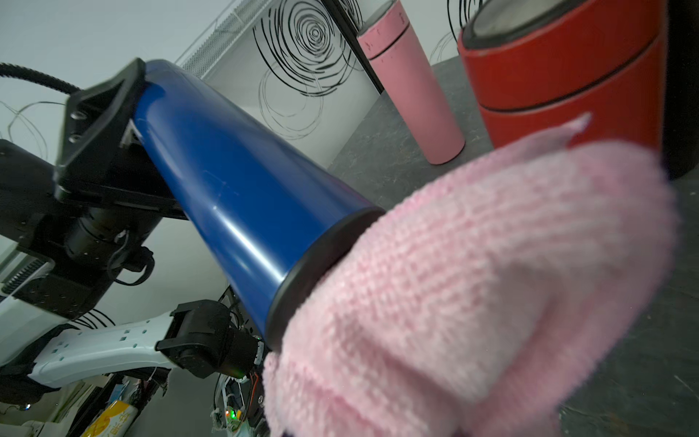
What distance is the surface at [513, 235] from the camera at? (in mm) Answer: roughly 45 millimetres
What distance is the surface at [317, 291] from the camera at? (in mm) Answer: roughly 62 millimetres
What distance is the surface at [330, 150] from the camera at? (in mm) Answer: roughly 788 millimetres
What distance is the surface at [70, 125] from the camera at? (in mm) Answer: roughly 161 millimetres
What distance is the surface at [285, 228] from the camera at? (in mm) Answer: roughly 78 millimetres
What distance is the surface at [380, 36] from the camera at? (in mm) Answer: roughly 295 millimetres
